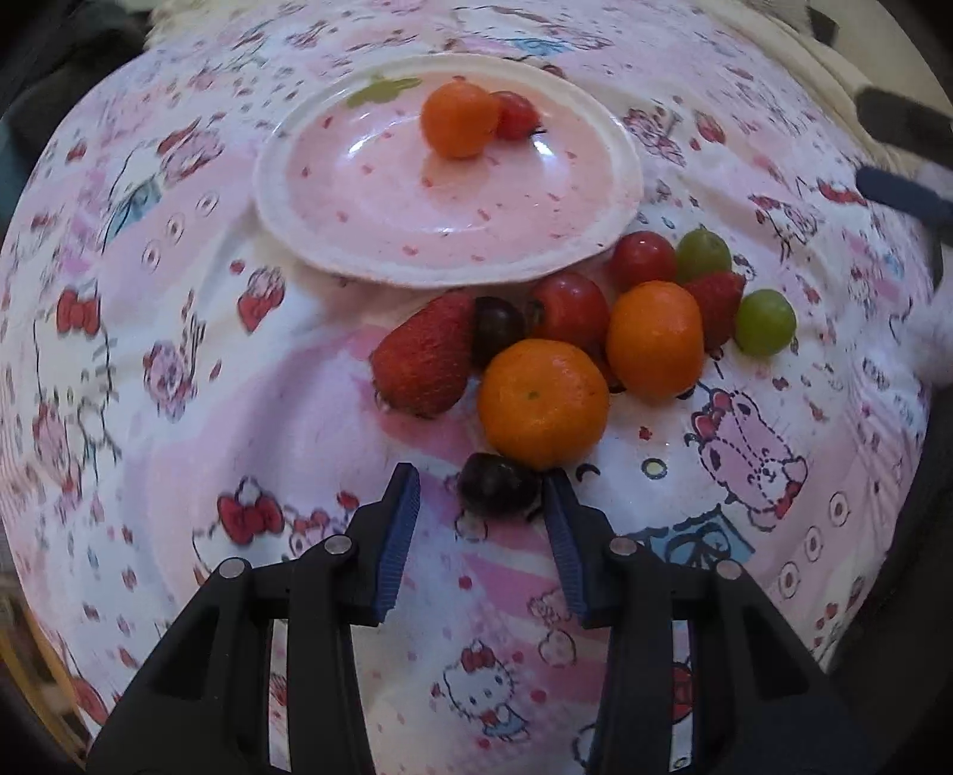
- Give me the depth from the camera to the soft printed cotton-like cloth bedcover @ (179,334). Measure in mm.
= 129
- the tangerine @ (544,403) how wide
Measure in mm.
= 42
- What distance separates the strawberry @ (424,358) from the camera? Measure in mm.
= 111
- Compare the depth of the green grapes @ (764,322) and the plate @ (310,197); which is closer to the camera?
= green grapes
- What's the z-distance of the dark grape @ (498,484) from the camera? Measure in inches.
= 4.2
